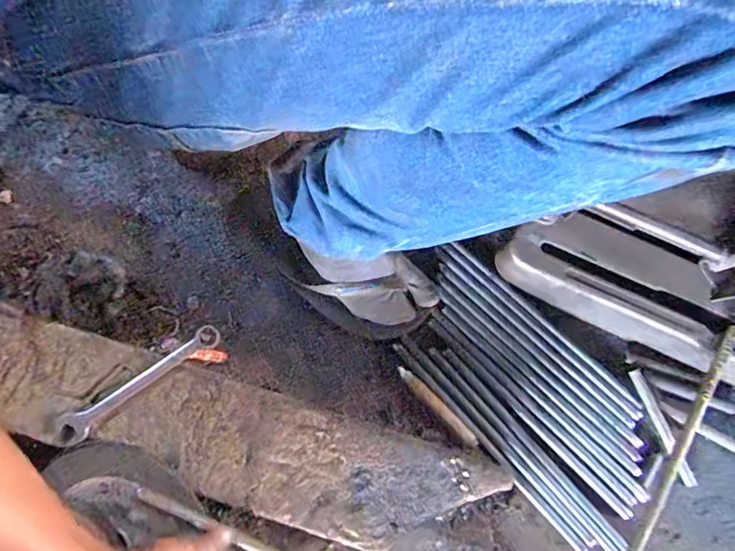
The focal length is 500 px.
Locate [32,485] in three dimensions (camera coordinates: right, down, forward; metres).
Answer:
(-0.238, 0.150, 0.354)

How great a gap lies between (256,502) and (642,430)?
17.52 inches

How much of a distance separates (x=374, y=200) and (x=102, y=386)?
0.395 metres

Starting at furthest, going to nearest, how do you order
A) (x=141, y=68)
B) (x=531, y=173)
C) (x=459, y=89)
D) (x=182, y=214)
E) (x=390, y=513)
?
(x=182, y=214) > (x=390, y=513) > (x=141, y=68) > (x=531, y=173) > (x=459, y=89)

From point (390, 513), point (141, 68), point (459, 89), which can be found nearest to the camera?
point (459, 89)

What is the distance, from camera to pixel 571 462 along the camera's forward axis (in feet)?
1.885

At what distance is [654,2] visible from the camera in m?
0.145

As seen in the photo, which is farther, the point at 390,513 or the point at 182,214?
the point at 182,214

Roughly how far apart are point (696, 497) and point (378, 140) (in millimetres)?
562

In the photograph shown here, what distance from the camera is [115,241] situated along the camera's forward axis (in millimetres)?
638

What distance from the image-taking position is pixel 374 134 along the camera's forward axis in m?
0.297

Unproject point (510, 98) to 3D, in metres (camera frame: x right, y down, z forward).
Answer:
(0.052, -0.064, 0.180)

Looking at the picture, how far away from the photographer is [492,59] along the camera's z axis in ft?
0.565

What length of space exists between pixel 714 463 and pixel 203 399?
0.582 m

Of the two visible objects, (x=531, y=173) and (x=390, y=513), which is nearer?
(x=531, y=173)

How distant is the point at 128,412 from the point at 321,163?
354 millimetres

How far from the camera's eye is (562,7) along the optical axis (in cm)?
15.4

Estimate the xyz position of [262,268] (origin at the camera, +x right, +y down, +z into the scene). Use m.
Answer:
(-0.133, -0.009, 0.629)

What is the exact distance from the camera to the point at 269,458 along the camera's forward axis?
53.0cm

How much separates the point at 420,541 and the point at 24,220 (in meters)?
0.618

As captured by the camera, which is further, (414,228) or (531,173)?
(414,228)

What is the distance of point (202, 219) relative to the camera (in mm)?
650

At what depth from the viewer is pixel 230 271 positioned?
0.635 meters
